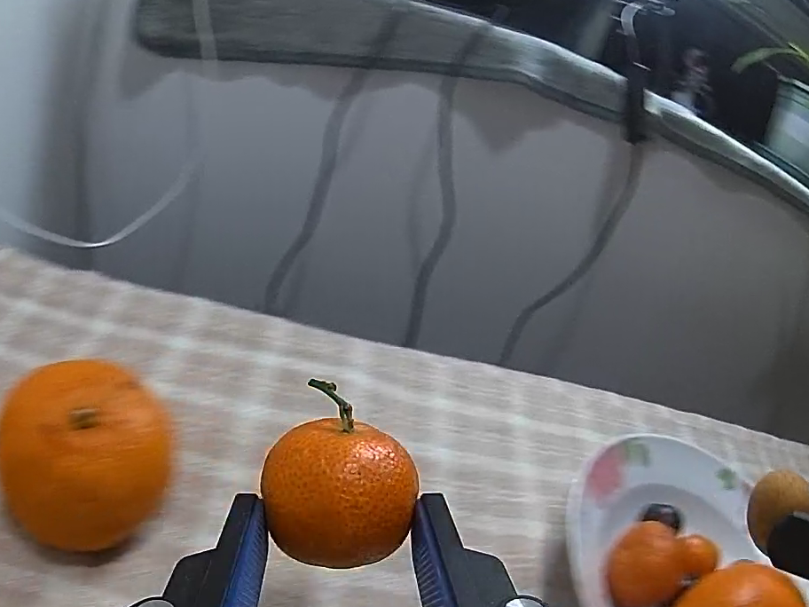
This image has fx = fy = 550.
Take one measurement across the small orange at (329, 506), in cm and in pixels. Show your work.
Actual span ≈ 3.4 cm
Opposite edges: (298, 561), (375, 428)
Apparent span = √((375 - 298)² + (561 - 428)²) = 154 px
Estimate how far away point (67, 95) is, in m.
0.37
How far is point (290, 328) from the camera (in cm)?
31.3
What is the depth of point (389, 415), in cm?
27.9
